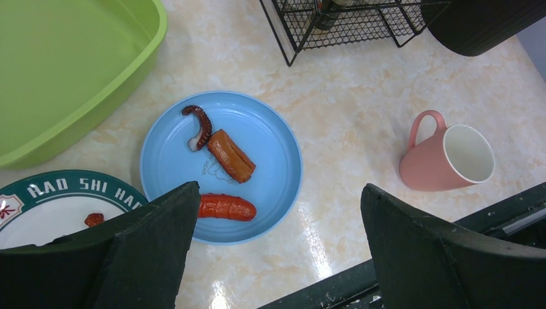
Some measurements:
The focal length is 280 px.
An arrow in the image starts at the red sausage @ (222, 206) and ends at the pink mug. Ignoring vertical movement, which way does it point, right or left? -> right
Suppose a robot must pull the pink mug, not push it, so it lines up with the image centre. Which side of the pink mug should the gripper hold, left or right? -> left
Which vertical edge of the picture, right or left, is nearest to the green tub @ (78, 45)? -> left
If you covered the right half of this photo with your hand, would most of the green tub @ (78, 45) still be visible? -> yes
